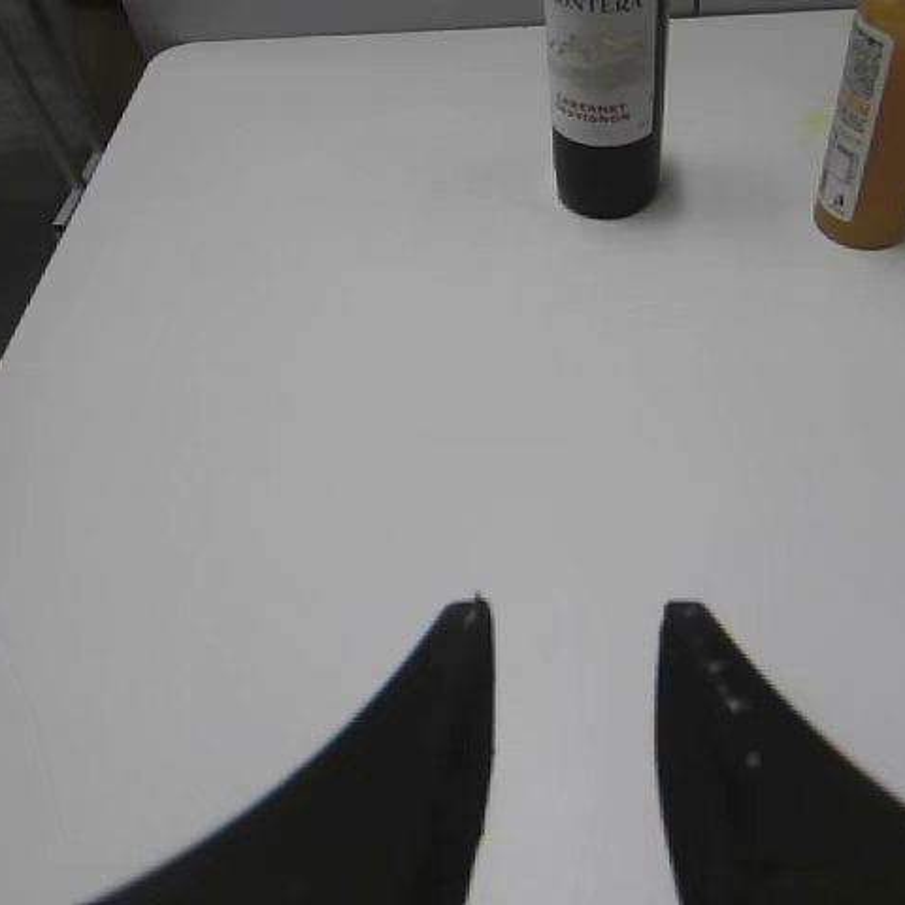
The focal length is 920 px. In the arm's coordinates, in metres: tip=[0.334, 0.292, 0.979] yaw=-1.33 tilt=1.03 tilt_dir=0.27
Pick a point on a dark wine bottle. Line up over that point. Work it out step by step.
Dark wine bottle: at (604, 42)
Where the gripper would land: below the picture
Error right in the picture ≈ 0.012 m
Error up in the picture ≈ 0.360 m
Picture right, in the arm's axes = (cos(yaw), sin(yaw)) = (cos(-1.33), sin(-1.33)) = (0.238, -0.971)
Picture up, in the arm's axes = (-sin(yaw), cos(yaw)) = (0.971, 0.238)
Move = error right × picture right + error up × picture up = 0.012 × (0.238, -0.971) + 0.360 × (0.971, 0.238) = (0.352, 0.074) m
New position = tip + move = (0.334, 0.292) + (0.352, 0.074) = (0.686, 0.366) m
Distance to move = √(0.352² + 0.074²) = 0.360 m
Lined up to begin with (within 0.02 m)? 0.360 ≥ 0.02, so no
